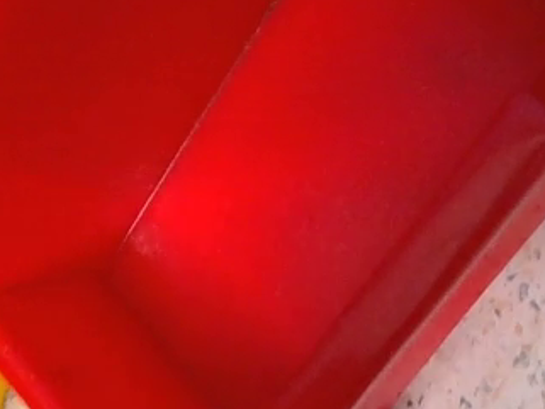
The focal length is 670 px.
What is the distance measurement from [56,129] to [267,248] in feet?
0.207

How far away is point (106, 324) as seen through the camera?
0.204 metres

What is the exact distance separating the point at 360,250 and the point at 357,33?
0.194 ft

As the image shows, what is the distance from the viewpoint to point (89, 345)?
194 mm

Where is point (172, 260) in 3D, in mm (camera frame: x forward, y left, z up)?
(209, 30, -18)

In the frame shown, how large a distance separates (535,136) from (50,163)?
5.22 inches

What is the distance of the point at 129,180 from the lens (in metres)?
0.205

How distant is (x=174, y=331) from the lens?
206 mm

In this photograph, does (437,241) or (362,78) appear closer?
(437,241)

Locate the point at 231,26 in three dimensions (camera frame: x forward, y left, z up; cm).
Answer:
(19.4, 1.1, 5.0)

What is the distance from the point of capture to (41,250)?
0.197 m

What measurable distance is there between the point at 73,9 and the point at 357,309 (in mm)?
104

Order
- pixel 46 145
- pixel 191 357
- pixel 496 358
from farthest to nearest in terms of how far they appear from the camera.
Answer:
pixel 191 357, pixel 46 145, pixel 496 358

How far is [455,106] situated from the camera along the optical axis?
0.548ft

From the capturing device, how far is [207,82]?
0.660ft

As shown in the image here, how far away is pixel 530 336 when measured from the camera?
15.1 cm

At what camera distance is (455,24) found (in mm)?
169

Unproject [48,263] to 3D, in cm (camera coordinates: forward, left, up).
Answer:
(20.2, 6.5, -1.8)

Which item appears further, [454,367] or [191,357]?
[191,357]

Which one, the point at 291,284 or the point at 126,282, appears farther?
the point at 126,282

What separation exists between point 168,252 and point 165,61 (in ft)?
0.192

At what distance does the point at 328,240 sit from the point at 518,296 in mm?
53

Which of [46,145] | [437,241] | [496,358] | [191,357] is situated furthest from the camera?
[191,357]
